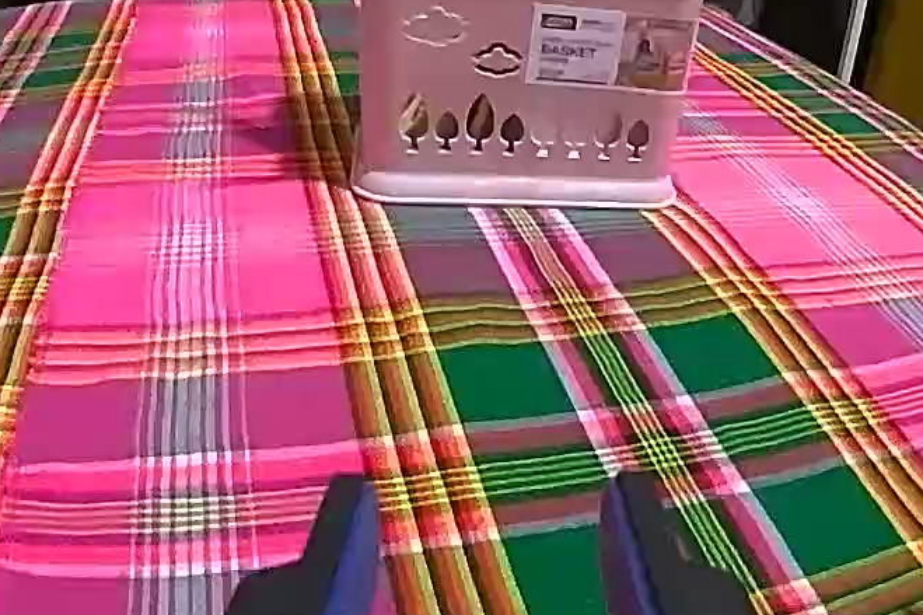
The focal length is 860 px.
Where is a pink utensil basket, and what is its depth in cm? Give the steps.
Position in the image: (509, 80)
Edge pixels: (361, 30), (695, 41)
Span in the image = sqrt((695 - 361)^2 + (41 - 30)^2) = 334 px
Real span: about 13.8 cm
Depth = focal length * real span / span in the image = 860 * 13.8 / 334 = 35.5 cm
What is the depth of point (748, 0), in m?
1.637
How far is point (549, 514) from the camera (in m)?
0.224
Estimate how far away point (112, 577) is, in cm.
19.0
